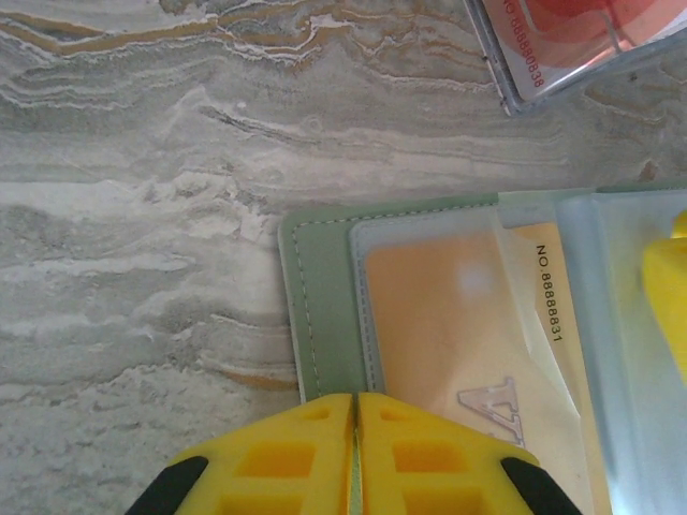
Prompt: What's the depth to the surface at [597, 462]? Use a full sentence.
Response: The surface at [597, 462] lies at roughly 4.3 inches from the camera.

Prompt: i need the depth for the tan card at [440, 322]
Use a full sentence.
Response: The z-distance from the camera to the tan card at [440, 322] is 3.8 inches.

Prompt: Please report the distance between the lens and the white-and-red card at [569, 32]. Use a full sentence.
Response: The camera depth at the white-and-red card at [569, 32] is 4.2 inches.

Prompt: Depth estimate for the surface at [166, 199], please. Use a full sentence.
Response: The camera is separated from the surface at [166, 199] by 3.4 inches.

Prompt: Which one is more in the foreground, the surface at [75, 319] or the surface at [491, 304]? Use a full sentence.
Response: Of the surface at [75, 319] and the surface at [491, 304], the one in front from the camera's view is the surface at [75, 319].

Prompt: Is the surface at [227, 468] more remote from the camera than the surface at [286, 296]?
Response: no

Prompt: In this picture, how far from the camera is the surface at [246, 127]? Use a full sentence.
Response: The image puts the surface at [246, 127] at a depth of 3.7 inches.

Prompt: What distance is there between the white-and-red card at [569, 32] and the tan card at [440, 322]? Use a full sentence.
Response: The direct distance between the white-and-red card at [569, 32] and the tan card at [440, 322] works out to 3.2 inches.

